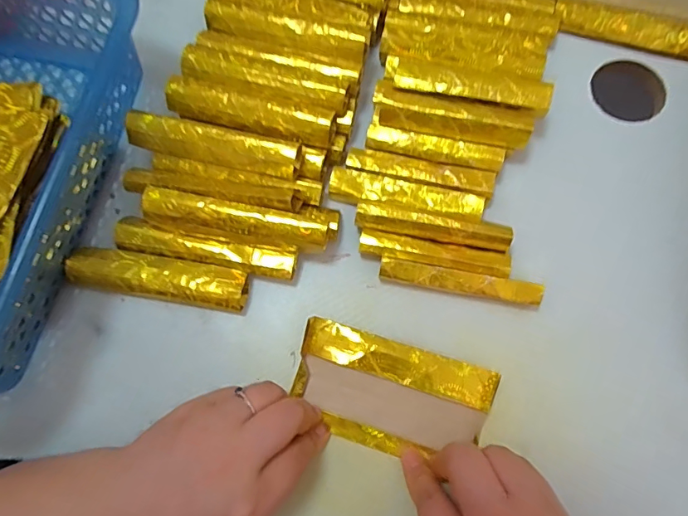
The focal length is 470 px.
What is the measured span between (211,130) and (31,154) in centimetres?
12.9

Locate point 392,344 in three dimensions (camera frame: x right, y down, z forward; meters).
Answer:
(0.034, 0.061, 0.327)

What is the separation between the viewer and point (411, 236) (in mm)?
340

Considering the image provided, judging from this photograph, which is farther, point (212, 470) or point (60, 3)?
point (60, 3)

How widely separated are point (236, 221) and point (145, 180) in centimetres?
8.2

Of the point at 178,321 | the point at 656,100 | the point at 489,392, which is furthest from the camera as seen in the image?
the point at 656,100

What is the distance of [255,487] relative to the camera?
0.24 meters

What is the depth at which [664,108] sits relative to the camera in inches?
14.91

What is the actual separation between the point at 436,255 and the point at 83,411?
0.28 meters

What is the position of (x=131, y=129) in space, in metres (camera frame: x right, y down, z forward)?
(-0.159, -0.097, 0.348)

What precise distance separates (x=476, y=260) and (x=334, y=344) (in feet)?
0.39

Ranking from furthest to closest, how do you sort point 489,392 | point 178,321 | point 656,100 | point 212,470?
1. point 656,100
2. point 178,321
3. point 489,392
4. point 212,470

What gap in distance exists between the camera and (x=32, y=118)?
13.33 inches

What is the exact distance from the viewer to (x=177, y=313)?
0.35 metres

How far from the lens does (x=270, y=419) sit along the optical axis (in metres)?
0.26

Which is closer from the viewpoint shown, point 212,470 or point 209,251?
point 212,470

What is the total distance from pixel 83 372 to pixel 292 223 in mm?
189

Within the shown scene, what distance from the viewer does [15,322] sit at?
295mm

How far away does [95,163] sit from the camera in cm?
34.5

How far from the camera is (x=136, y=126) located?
0.35m

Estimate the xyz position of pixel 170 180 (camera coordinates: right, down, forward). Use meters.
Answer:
(-0.129, -0.058, 0.347)

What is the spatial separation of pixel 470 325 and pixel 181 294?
21.0 centimetres

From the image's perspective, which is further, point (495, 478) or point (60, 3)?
point (60, 3)
